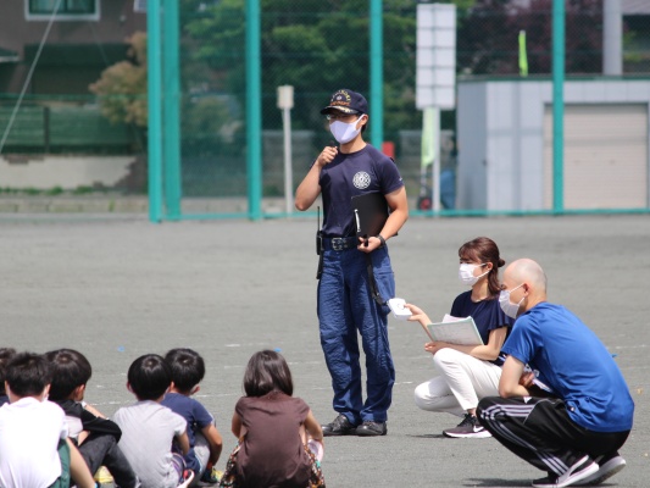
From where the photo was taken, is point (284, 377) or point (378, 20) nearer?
point (284, 377)

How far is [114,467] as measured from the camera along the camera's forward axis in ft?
19.6

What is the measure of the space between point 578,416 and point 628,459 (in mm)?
857

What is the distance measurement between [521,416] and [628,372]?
364 cm

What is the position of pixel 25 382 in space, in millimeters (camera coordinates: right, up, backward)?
(-1214, -560, -5503)

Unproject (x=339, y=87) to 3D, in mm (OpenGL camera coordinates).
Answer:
(296, 3171, -27452)

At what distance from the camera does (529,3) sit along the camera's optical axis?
92.9ft

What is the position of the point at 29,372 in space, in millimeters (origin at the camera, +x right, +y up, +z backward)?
(-1196, -521, -5507)

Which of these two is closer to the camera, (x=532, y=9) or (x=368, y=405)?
(x=368, y=405)

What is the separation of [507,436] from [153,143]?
20847mm

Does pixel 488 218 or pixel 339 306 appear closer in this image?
pixel 339 306

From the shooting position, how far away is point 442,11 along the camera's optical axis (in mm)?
27465

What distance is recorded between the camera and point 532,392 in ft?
21.8

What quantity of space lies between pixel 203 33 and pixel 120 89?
1984mm

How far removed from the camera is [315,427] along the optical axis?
20.3 feet

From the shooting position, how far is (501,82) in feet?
90.8

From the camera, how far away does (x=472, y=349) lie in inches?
299

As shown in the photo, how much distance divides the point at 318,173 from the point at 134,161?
1898cm

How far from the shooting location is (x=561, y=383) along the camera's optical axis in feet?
21.2

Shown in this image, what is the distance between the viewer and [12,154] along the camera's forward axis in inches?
1021

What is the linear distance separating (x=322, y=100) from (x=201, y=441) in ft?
69.2

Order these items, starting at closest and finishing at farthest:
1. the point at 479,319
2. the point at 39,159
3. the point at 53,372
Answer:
the point at 53,372 < the point at 479,319 < the point at 39,159

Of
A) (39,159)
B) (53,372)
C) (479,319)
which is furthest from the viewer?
(39,159)
